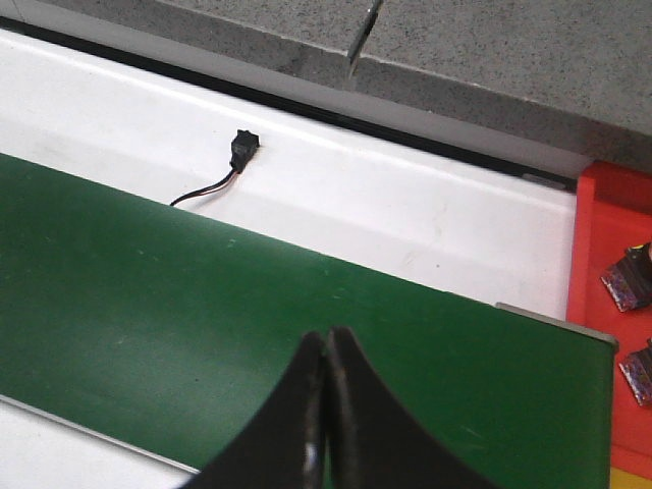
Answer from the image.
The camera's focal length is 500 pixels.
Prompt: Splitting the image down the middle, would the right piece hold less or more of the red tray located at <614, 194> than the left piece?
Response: more

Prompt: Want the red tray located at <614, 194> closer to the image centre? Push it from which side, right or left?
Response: right

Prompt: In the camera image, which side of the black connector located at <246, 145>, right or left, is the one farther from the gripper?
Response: left

